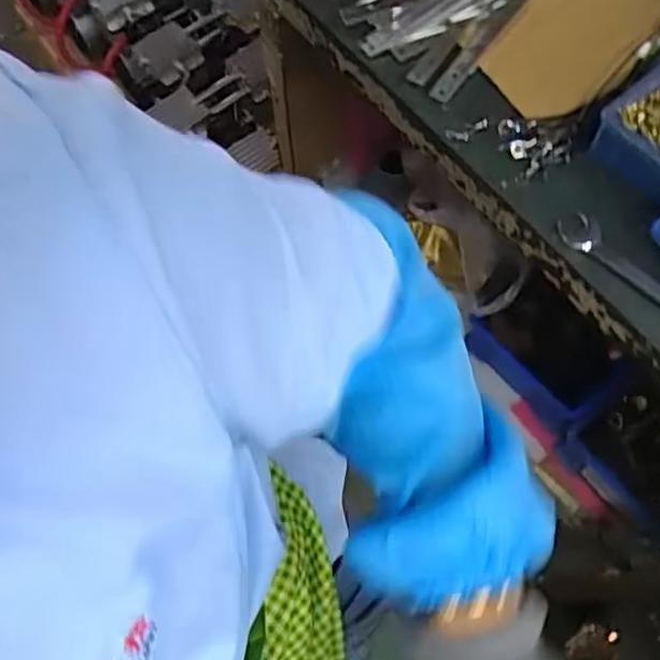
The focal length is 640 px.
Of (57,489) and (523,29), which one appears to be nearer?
(57,489)

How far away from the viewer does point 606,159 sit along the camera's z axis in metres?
0.603

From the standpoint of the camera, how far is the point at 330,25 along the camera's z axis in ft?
2.279

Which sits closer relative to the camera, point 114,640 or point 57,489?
point 57,489

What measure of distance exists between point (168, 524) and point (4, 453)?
0.060 metres

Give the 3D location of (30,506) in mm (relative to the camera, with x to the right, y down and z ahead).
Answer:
(-77, 46, 160)

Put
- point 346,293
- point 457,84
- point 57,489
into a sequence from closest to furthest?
point 57,489
point 346,293
point 457,84

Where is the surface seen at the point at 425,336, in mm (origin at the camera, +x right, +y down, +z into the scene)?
(51, 5, 344)

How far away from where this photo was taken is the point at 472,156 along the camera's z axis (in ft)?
1.991

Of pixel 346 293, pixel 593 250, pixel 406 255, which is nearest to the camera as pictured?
pixel 346 293

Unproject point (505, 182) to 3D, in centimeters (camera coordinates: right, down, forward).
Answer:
(15.5, -12.8, 58.4)

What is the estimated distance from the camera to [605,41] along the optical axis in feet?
2.174

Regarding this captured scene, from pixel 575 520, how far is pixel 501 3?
64.1cm

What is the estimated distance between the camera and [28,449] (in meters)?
0.156

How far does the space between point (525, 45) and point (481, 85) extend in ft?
0.204

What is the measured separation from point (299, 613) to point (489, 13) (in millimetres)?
594

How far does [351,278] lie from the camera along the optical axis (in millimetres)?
311

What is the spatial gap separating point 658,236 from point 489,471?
0.319 meters

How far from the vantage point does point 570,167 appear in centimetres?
59.9

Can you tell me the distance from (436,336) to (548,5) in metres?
0.487

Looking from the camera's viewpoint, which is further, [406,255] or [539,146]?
[539,146]

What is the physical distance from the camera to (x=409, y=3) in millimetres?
668

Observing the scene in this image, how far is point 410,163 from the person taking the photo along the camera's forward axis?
3.250 feet
